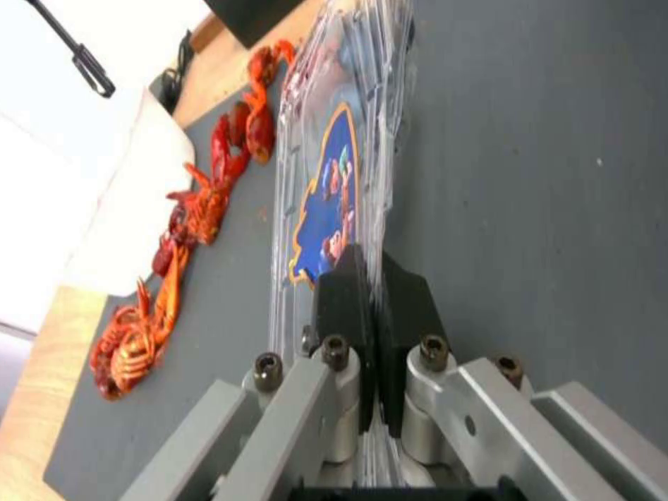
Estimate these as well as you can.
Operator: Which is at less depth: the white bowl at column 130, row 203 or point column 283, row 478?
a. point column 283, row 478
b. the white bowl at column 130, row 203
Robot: a.
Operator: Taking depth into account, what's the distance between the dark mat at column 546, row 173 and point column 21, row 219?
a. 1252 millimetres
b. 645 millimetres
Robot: a.
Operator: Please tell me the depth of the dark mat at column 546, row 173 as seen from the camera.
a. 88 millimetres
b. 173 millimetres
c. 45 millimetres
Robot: b.
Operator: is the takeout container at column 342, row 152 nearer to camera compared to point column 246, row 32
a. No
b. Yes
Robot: b.
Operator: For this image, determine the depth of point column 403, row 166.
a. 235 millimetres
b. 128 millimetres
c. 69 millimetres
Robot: a.
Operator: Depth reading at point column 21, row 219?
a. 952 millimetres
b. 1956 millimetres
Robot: a.
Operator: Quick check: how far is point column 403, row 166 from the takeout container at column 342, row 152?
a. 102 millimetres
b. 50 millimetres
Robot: a.
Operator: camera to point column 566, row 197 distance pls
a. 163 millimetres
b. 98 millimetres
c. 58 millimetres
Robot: a.
